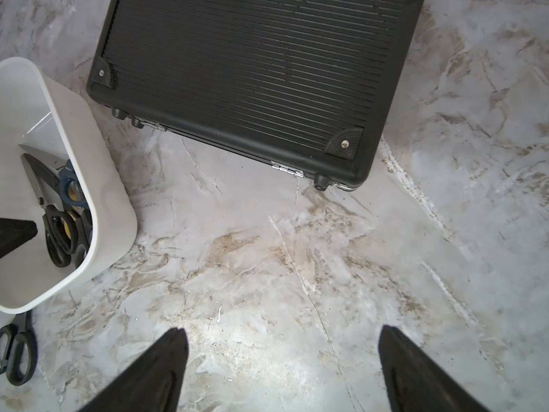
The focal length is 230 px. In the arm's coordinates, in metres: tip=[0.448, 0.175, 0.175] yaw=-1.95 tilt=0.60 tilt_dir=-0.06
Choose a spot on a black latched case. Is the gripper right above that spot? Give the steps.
Black latched case: pixel (267, 78)
Going straight down, the gripper lands at: (316, 273)
Error right in the image ≈ -0.036 m
Error up in the image ≈ 0.163 m
Image right, in the arm's axes = (cos(yaw), sin(yaw)) = (cos(-1.95), sin(-1.95)) = (-0.370, -0.929)
Image up, in the arm's axes = (-sin(yaw), cos(yaw)) = (0.929, -0.370)
Move = error right × image right + error up × image up = -0.036 × (-0.370, -0.929) + 0.163 × (0.929, -0.370) = (0.165, -0.027) m
New position = tip + move = (0.448, 0.175) + (0.165, -0.027) = (0.613, 0.148) m
Length of the move = √(0.165² + (-0.027)²) = 0.167 m
Lined up (within 0.02 m)? 0.167 ≥ 0.02, so no
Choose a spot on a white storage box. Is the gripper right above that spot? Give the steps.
White storage box: pixel (17, 107)
Going straight down, the gripper lands at: (316, 273)
Error right in the image ≈ -0.388 m
Error up in the image ≈ 0.191 m
Image right, in the arm's axes = (cos(yaw), sin(yaw)) = (cos(-1.95), sin(-1.95)) = (-0.370, -0.929)
Image up, in the arm's axes = (-sin(yaw), cos(yaw)) = (0.929, -0.370)
Move = error right × image right + error up × image up = -0.388 × (-0.370, -0.929) + 0.191 × (0.929, -0.370) = (0.321, 0.290) m
New position = tip + move = (0.448, 0.175) + (0.321, 0.290) = (0.769, 0.465) m
Length of the move = √(0.321² + 0.290²) = 0.433 m
Lined up (within 0.02 m)? 0.433 ≥ 0.02, so no
